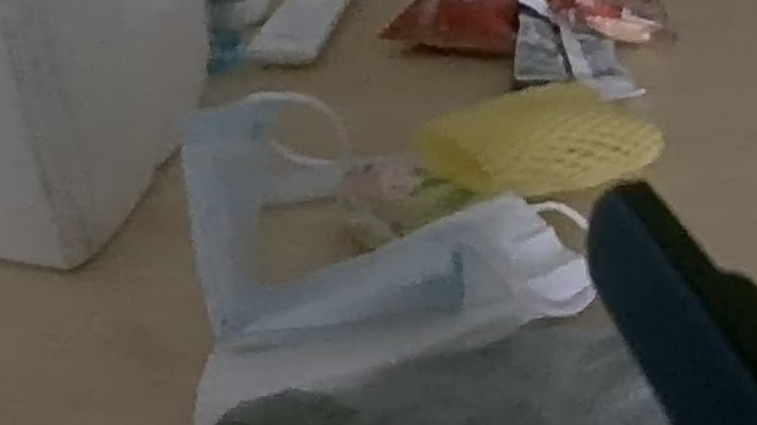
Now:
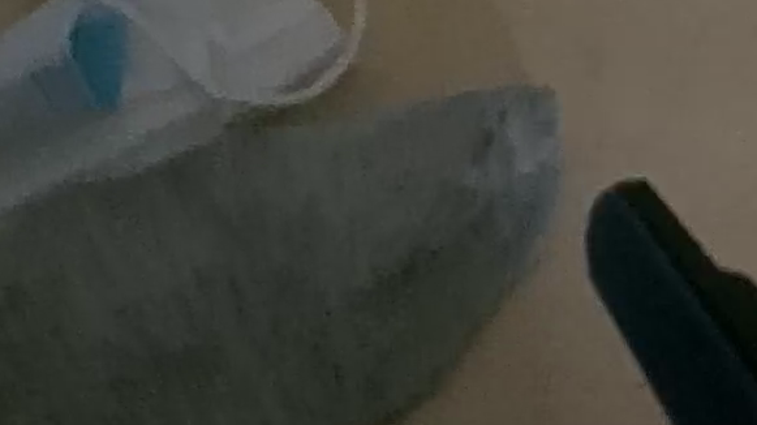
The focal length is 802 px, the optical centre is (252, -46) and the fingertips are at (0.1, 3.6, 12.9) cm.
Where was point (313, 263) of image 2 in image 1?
[585, 400]
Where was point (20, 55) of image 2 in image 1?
[407, 271]
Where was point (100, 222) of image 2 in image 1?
[444, 375]
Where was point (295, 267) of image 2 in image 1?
[575, 402]
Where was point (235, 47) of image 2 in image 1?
[532, 280]
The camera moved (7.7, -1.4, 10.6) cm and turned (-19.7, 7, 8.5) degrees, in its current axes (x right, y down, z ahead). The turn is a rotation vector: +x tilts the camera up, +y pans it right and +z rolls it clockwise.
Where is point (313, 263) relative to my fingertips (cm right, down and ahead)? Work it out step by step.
Match in image 1: (585, 400)
Lens distortion: too large to triangulate
Depth ≈ 14.6 cm
Right of the camera ≈ 1.2 cm
Down from the camera ≈ 5.9 cm
Offset = (right, down, depth) - fingertips = (1.2, 5.9, 14.6) - (0.1, 3.6, 12.9) = (1.1, 2.3, 1.7) cm
Between the fingers? no
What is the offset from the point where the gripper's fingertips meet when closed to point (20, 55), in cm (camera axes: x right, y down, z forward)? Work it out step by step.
Match in image 1: (407, 271)
Lens distortion: too large to triangulate
Depth ≈ 19.5 cm
Right of the camera ≈ -5.8 cm
Down from the camera ≈ 2.5 cm
Offset = (right, down, depth) - fingertips = (-5.8, 2.5, 19.5) - (0.1, 3.6, 12.9) = (-5.9, -1.1, 6.6) cm
Between the fingers? no
